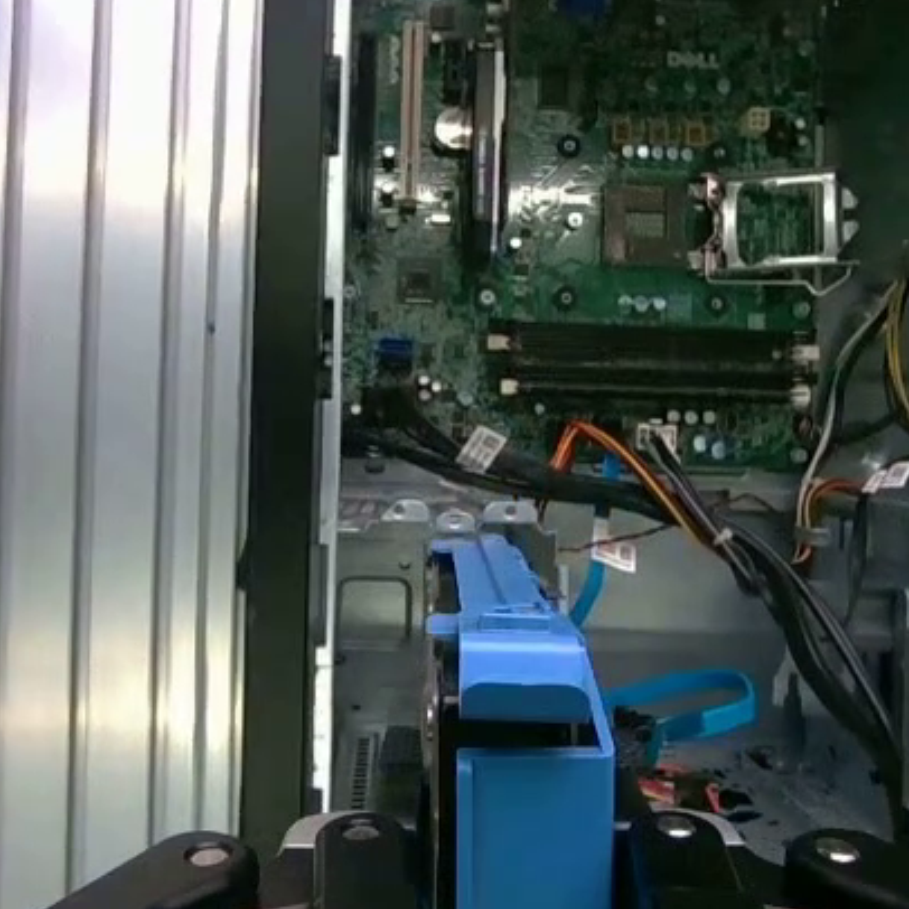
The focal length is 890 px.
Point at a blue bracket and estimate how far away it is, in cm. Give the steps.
Position in the image: (531, 804)
Opposite edges: (457, 753), (611, 739)
Apparent span = √((611 - 457)² + (753 - 739)²) = 155 px
Physical span ≈ 2.1 cm
Depth = focal length × physical span / apparent span = 890 × 2.1 / 155 = 12.1 cm
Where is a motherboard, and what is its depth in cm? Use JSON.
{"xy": [563, 128], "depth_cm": 43.5}
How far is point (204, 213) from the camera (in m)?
0.44
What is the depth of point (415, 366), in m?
0.43
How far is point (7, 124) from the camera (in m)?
0.44
